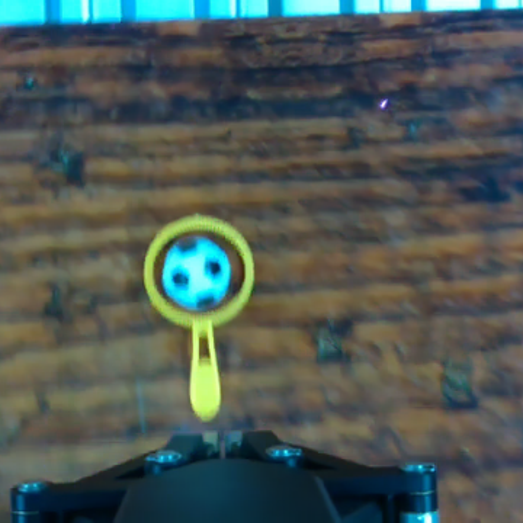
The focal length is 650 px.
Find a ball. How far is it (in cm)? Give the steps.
Location: (198, 266)
Endpoints: (196, 237), (196, 310)
Size in pixels = 310 - 237 = 73 px
Physical size ≈ 3.8 cm
Depth = focal length × physical size / size in pixels = 650 × 3.8 / 73 = 33.8 cm
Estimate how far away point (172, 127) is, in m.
0.359
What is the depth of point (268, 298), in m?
0.368
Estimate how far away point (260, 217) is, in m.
0.365
